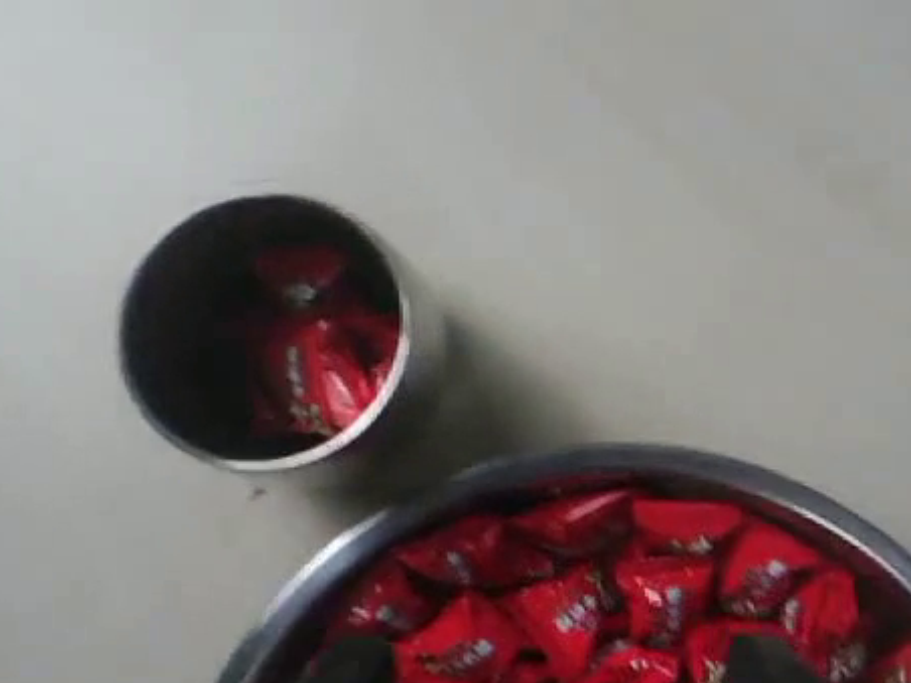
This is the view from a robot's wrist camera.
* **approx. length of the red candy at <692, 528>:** 3 cm.
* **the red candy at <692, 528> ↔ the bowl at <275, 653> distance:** 12 cm.
